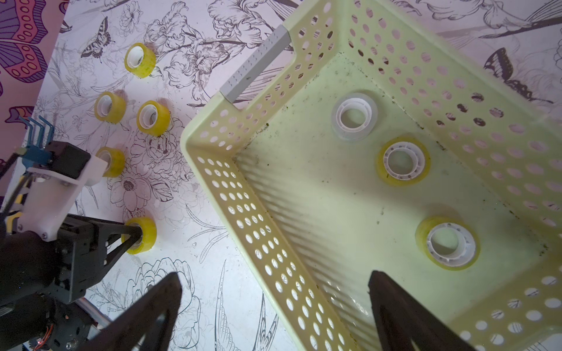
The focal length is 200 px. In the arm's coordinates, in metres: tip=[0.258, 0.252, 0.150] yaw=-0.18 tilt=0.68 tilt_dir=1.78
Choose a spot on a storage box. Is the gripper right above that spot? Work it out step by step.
Storage box: at (231, 188)
Spot straight below the gripper: (312, 240)
Offset right in the picture ~ -0.081 m
Offset up in the picture ~ 0.052 m
Picture right, in the arm's axes = (cos(yaw), sin(yaw)) = (cos(-0.18), sin(-0.18)) = (0.984, -0.179)
Picture up, in the arm's axes = (-sin(yaw), cos(yaw)) = (0.179, 0.984)
Move = offset right * picture right + offset up * picture up = -0.081 * (0.984, -0.179) + 0.052 * (0.179, 0.984) = (-0.070, 0.066) m
New position = tip + move = (0.258, 0.252) + (-0.070, 0.066) = (0.188, 0.318) m
Length of the move = sqrt((-0.070)**2 + 0.066**2) = 0.096 m
Lined up (within 0.02 m)? 0.096 >= 0.02, so no
